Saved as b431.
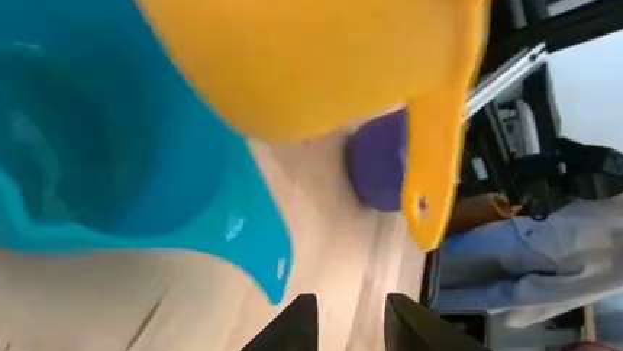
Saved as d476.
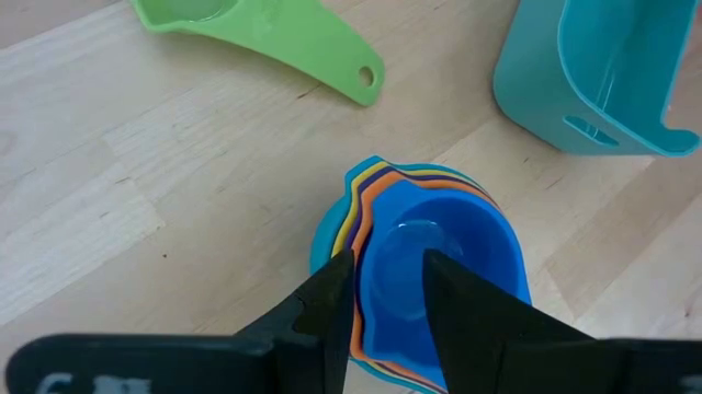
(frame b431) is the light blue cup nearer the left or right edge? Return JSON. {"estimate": "left"}
